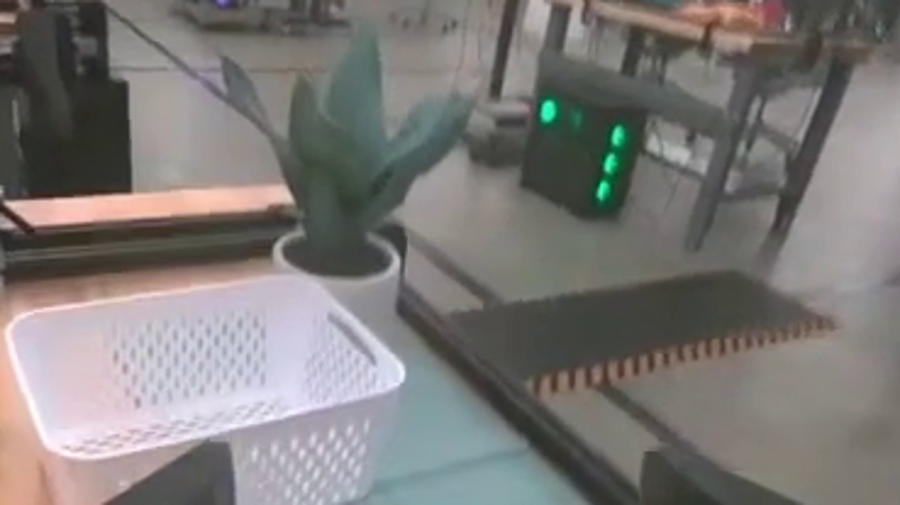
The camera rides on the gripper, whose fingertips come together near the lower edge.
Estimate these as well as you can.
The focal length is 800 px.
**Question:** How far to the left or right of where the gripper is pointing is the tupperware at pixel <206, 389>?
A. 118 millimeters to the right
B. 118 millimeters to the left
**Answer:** B

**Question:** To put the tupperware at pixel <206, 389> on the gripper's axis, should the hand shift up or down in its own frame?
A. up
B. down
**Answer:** B

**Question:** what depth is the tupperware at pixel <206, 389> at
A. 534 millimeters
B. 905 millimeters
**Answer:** A

